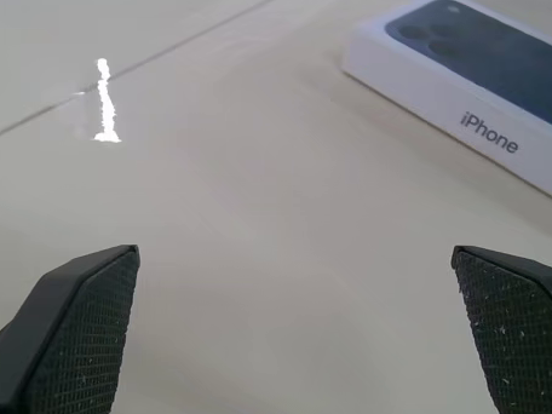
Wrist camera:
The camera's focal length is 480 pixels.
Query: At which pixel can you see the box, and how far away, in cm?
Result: (507, 109), 23 cm
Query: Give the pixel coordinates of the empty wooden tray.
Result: I can't tell, because I don't see any empty wooden tray.
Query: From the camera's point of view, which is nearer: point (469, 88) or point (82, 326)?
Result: Point (82, 326)
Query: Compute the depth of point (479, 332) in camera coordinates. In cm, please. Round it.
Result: 9 cm
